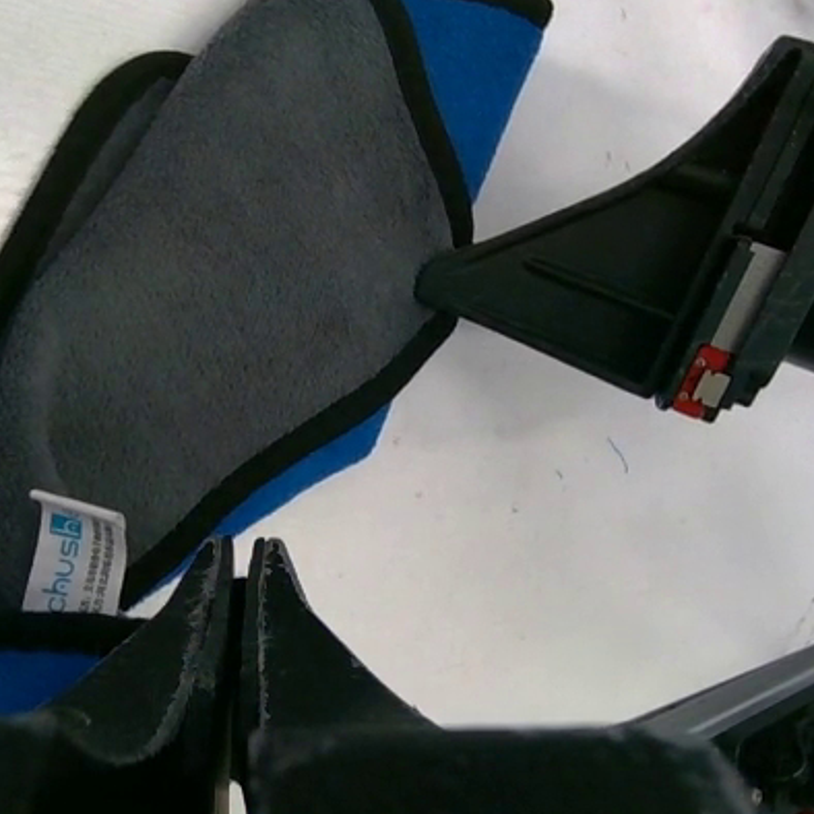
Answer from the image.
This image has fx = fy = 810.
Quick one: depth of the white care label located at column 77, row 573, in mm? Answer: 200 mm
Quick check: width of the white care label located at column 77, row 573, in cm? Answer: 2.4 cm
